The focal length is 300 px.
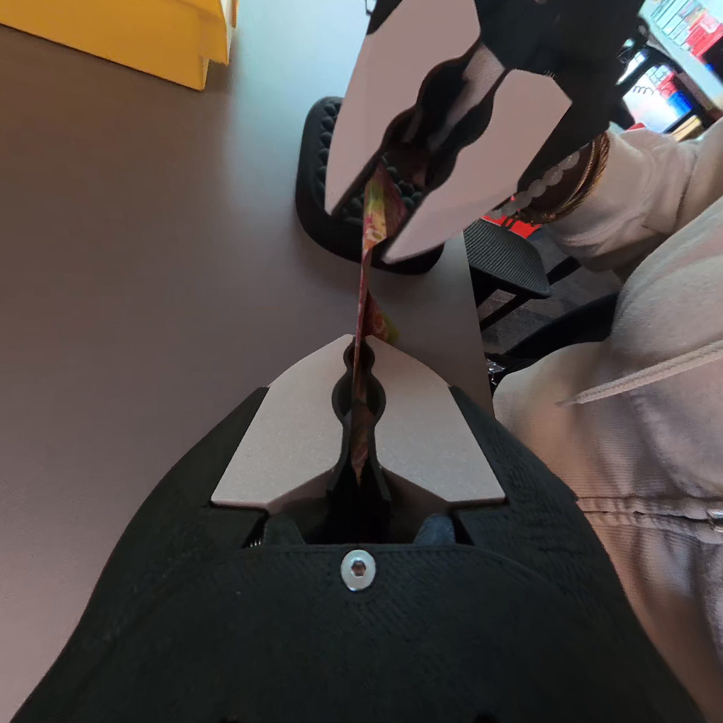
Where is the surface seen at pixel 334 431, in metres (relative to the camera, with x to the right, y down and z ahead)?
(-0.007, 0.018, 0.080)

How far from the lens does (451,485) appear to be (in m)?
0.066

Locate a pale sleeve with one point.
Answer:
(645, 164)

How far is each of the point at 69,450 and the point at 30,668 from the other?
0.232 ft

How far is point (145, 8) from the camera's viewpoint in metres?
0.194

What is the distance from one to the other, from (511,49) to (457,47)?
0.033 metres

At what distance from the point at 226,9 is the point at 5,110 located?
157mm

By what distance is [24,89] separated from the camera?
187mm

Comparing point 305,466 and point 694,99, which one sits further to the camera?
point 694,99

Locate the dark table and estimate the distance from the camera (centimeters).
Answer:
[156,273], 17.0 centimeters

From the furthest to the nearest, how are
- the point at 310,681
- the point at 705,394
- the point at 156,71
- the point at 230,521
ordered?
the point at 156,71 > the point at 705,394 > the point at 230,521 > the point at 310,681

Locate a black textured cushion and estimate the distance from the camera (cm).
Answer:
(317, 156), 22.9 cm

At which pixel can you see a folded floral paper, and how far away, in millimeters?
[362, 297], 107 millimeters

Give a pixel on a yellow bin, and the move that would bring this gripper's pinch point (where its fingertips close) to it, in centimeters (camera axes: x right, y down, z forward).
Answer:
(117, 39), offset (-16.6, -21.1, 6.4)

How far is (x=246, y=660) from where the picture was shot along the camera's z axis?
4.1 centimetres

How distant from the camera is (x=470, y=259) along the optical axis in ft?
1.126

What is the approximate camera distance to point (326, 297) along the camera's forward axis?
0.206 metres

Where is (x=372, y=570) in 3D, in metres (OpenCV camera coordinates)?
(0.002, 0.035, 0.050)

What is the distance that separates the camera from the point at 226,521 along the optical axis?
0.060 meters

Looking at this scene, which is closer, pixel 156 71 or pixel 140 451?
pixel 140 451

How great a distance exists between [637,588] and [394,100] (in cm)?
26.5

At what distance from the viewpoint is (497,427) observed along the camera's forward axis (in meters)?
0.081
